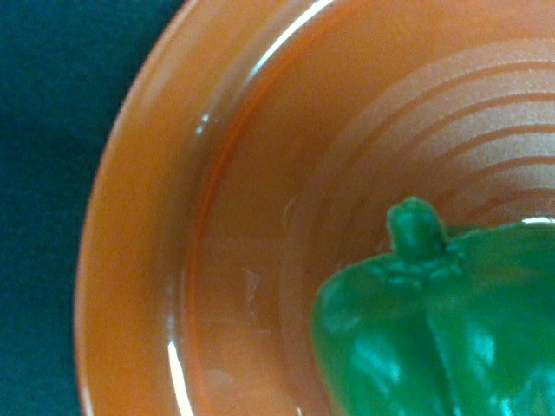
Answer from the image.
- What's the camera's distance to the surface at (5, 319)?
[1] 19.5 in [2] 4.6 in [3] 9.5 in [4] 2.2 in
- 2
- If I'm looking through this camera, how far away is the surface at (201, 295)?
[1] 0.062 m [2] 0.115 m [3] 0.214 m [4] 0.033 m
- 2
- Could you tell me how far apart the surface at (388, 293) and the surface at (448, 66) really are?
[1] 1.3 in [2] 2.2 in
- 2
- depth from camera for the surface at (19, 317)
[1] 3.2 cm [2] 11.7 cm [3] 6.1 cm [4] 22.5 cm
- 2
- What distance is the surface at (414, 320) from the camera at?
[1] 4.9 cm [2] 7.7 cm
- 2
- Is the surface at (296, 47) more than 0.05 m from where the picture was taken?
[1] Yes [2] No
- 1
